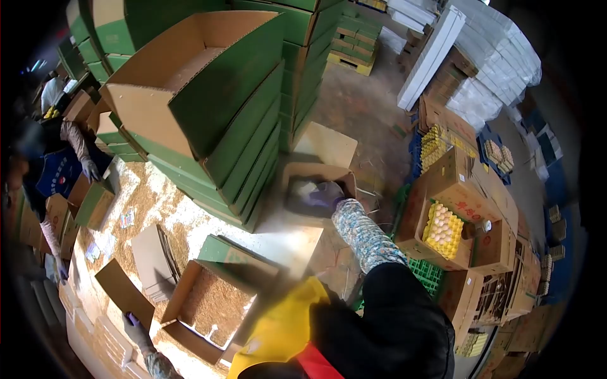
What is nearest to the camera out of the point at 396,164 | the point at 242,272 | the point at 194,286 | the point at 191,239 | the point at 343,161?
the point at 194,286

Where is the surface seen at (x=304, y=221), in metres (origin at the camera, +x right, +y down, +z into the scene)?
(0.025, 0.136, 0.696)

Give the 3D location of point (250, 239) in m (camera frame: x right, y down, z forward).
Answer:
(-0.173, 0.206, 0.683)

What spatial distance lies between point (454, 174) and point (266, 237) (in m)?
1.060

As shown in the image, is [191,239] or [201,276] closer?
[201,276]

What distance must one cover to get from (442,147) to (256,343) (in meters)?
1.768

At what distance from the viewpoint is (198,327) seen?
425 mm

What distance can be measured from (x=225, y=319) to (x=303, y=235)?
0.397 meters

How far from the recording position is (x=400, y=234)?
1.193 meters

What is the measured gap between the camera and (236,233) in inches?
27.30

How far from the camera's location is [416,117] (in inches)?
75.96

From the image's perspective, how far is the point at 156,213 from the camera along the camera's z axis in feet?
2.262

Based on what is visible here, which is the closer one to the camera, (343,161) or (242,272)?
(242,272)

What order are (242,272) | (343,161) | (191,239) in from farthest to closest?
1. (343,161)
2. (191,239)
3. (242,272)

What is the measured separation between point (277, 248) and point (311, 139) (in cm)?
47.4

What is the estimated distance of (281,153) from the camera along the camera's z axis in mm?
844

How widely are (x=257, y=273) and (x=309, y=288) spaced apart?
17.8 centimetres

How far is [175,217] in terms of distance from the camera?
689 mm

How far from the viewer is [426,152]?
1473 millimetres

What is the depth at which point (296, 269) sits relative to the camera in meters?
0.641

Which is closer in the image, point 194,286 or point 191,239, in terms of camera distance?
point 194,286

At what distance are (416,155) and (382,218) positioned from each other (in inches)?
27.81

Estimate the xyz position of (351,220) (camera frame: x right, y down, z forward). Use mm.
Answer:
(139, 93, 479)
